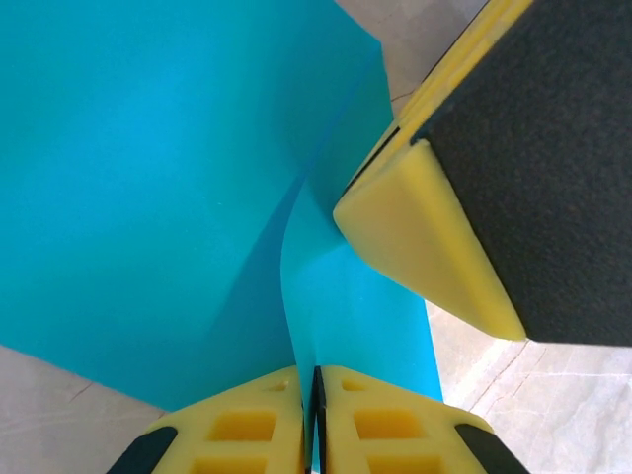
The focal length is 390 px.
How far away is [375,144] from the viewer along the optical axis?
0.093 m

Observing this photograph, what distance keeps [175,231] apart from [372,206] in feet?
0.137

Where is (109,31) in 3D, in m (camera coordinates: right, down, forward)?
(-0.039, -0.040, 0.074)

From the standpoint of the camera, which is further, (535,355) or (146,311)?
(535,355)

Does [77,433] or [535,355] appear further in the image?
[535,355]

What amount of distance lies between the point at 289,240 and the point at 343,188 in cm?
1.8

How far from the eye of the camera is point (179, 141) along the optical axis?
0.080 metres

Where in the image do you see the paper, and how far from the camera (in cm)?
(148,188), 7.8 cm

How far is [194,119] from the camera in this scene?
0.080 metres

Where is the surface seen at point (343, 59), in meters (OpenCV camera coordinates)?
(0.008, -0.042, 0.091)

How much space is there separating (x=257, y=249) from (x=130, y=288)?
2.7 cm

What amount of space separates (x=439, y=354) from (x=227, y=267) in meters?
0.064

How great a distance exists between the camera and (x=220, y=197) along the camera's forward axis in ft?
0.273

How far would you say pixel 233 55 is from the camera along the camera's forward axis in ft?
0.269

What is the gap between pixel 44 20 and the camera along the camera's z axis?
7.0 centimetres

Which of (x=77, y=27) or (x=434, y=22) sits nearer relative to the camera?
(x=77, y=27)

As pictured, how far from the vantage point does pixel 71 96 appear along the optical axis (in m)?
0.072

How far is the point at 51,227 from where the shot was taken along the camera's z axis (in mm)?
73
